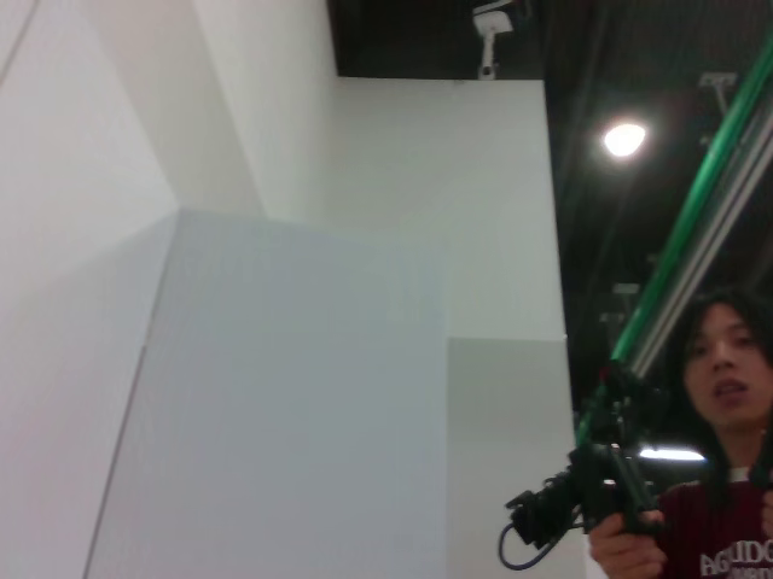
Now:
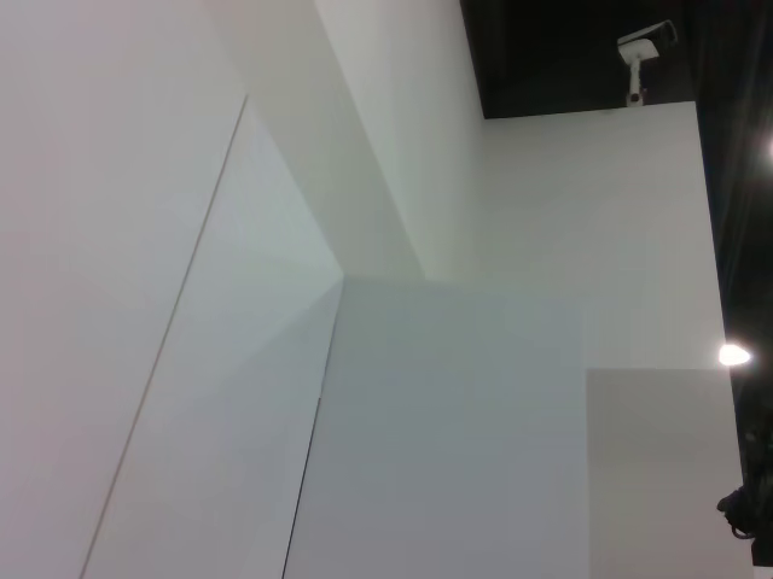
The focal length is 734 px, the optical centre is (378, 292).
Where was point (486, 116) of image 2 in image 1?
[339, 71]
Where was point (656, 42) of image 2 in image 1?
[510, 16]
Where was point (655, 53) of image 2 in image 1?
[509, 27]
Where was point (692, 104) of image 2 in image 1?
[540, 83]
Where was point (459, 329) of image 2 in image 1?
[313, 274]
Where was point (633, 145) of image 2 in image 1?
[484, 118]
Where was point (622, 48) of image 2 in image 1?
[477, 19]
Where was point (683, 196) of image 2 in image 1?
[528, 171]
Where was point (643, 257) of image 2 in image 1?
[489, 229]
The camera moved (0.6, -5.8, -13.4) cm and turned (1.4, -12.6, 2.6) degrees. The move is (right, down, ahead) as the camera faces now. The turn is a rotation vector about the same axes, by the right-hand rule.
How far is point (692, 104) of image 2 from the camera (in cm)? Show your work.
Same point in image 1: (540, 83)
Lens distortion: small
With the camera's turn undone = (540, 83) rotated by (-1.4, 12.6, -2.6) degrees = (709, 76)
Parallax in y = 76 - 104 = -28 px
Pixels from centre = 76 - 292 = -216 px
Depth = (focal length · move down - pixels from centre · move ahead) / parallax = (734 · (-5.8) - (-216) · (-13.4)) / (-28) = (-4257.2 - 2894.4) / (-28) = -7151.6 / (-28) = 255.4 cm
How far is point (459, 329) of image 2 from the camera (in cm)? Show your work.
Same point in image 1: (313, 274)
Lens distortion: small
With the camera's turn undone = (313, 274) rotated by (-1.4, 12.6, -2.6) degrees = (475, 291)
Parallax in y = 291 - 329 = -38 px
Pixels from centre = 291 - 292 = -1 px
Depth = (focal length · move down - pixels from centre · move ahead) / parallax = (734 · (-5.8) - (-1) · (-13.4)) / (-38) = (-4257.2 - 13.4) / (-38) = -4270.6 / (-38) = 112.4 cm
